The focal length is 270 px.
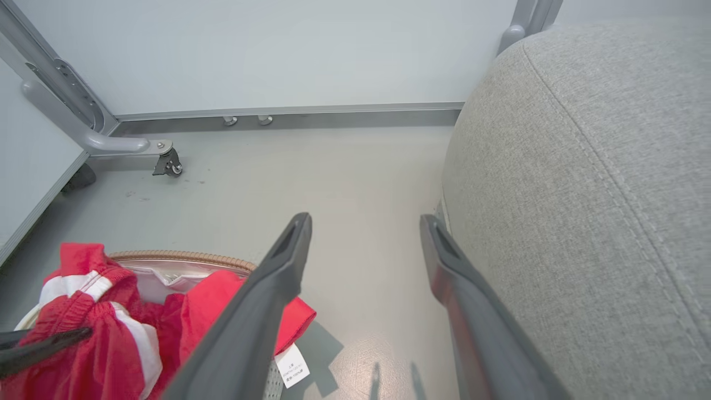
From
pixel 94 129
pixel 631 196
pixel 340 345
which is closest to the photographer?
pixel 631 196

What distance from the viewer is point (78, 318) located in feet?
0.75

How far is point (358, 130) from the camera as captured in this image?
2.289 feet

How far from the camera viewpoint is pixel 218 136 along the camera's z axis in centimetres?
73.3

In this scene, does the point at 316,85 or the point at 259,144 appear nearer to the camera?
the point at 316,85

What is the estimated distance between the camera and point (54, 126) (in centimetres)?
54.1

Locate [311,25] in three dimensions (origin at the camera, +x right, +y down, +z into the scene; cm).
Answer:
(-8.3, -32.7, 50.8)

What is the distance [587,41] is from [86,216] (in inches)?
35.98

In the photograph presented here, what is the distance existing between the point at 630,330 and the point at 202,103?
0.79 m

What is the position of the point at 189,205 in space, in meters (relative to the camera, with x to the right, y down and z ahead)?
(-0.364, 0.016, 0.594)

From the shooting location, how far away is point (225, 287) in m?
0.28

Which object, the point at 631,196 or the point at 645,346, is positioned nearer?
the point at 645,346

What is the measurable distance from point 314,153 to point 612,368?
61.3 cm

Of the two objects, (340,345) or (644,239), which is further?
(340,345)

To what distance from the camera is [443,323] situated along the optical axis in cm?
41.4

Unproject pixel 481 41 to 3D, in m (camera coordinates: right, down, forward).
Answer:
(0.242, -0.300, 0.513)

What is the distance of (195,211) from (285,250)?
23.24 inches

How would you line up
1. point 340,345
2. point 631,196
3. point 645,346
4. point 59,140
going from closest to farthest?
point 645,346 < point 631,196 < point 340,345 < point 59,140

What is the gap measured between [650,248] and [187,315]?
1.219ft

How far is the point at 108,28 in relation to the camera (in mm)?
518

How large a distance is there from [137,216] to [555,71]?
0.76 metres

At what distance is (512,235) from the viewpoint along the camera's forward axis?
20.6cm

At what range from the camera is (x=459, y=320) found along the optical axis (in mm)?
71
